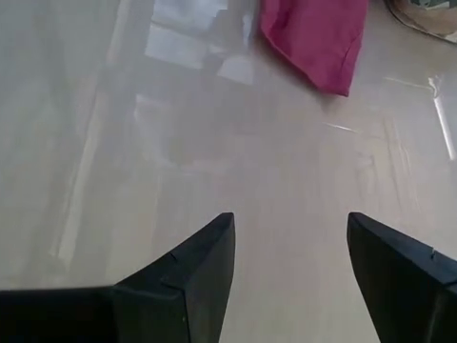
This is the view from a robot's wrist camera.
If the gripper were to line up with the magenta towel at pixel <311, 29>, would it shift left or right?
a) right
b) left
a) right
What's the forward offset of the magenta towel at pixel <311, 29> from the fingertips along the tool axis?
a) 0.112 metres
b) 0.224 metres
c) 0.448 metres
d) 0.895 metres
b) 0.224 metres
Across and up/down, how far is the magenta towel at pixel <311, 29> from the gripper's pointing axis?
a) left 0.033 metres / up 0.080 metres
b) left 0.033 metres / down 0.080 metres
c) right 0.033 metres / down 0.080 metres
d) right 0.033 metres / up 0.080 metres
d) right 0.033 metres / up 0.080 metres
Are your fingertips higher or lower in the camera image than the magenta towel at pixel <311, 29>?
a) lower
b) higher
a) lower
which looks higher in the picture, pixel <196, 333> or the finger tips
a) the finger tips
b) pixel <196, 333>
a) the finger tips
